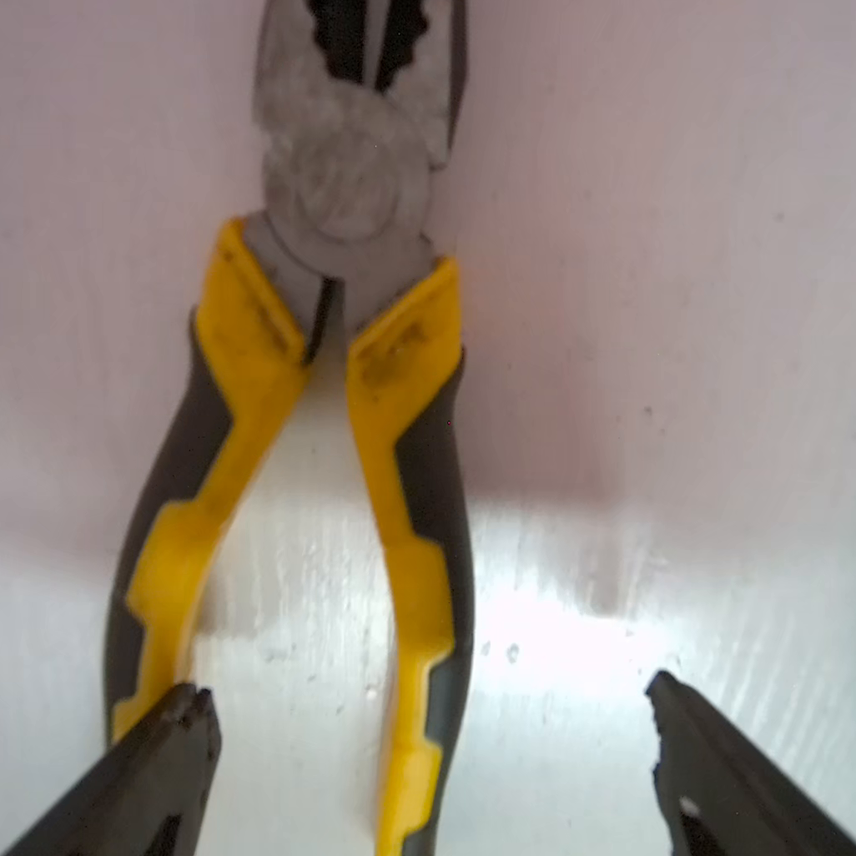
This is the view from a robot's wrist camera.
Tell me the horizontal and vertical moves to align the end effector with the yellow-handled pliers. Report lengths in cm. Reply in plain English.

Shift it 0.8 cm left and 9.3 cm up.

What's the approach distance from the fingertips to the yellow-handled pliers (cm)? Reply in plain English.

Estimated 1.8 cm.

